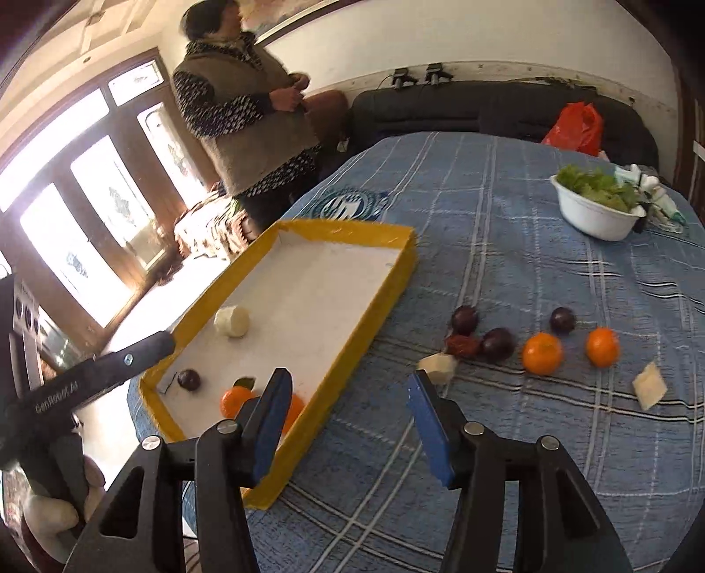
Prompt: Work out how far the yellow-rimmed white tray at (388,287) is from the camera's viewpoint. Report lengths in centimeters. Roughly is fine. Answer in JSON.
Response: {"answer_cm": 25}

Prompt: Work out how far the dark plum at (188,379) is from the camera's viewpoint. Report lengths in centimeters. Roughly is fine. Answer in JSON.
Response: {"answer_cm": 26}

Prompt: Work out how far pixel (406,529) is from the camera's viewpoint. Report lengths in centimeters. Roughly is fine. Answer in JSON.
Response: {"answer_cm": 14}

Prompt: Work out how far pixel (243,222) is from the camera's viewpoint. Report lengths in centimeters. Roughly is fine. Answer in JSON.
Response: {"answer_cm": 157}

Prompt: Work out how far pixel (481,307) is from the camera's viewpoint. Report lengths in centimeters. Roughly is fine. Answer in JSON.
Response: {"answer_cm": 24}

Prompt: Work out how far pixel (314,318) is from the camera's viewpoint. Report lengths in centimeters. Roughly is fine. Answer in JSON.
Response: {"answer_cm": 30}

